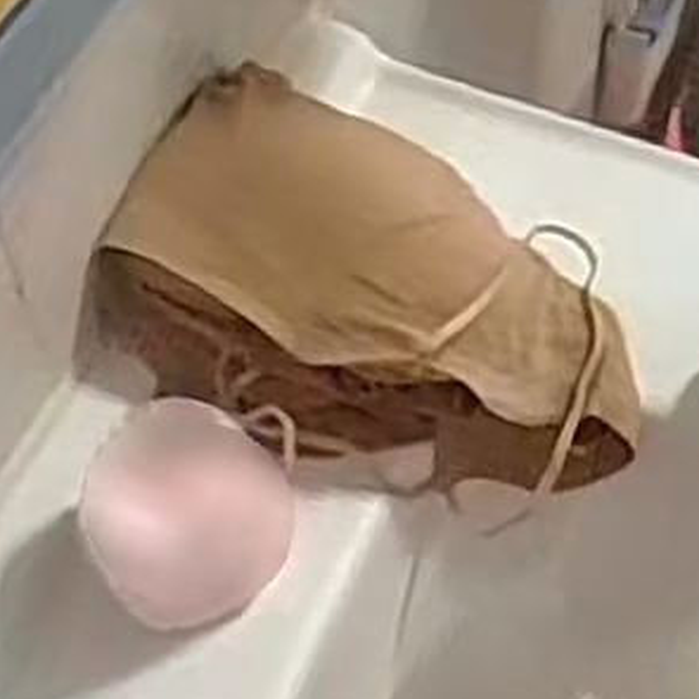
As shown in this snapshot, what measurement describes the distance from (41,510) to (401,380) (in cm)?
12.9

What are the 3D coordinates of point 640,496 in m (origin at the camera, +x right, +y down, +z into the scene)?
(0.109, 0.055, 0.599)

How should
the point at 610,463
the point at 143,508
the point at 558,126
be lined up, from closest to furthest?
the point at 143,508 < the point at 610,463 < the point at 558,126

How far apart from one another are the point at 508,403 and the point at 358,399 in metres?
0.06

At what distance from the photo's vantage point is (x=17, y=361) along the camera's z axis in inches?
21.90

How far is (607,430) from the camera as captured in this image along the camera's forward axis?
58.8cm

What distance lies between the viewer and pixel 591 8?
144.1 cm

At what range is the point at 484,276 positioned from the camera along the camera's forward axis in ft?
1.86

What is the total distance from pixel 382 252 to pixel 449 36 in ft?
2.56

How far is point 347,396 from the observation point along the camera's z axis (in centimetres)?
57.8

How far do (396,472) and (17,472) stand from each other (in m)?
0.13

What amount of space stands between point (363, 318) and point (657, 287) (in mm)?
173

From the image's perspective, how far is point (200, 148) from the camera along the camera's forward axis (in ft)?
1.87

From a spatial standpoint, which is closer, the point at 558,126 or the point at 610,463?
the point at 610,463

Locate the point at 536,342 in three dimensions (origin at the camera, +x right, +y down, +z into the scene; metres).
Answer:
(0.069, -0.002, 0.589)

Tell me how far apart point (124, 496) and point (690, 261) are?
266mm

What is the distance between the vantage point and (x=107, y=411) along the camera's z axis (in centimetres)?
57.3

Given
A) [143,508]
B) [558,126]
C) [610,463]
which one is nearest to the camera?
[143,508]

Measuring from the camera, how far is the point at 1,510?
0.55m

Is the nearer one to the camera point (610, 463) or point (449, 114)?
point (610, 463)

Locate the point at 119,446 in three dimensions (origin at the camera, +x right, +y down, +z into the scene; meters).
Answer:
(-0.074, 0.031, 0.535)

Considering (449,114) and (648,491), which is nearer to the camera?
(648,491)

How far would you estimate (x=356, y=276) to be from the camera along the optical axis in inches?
22.00
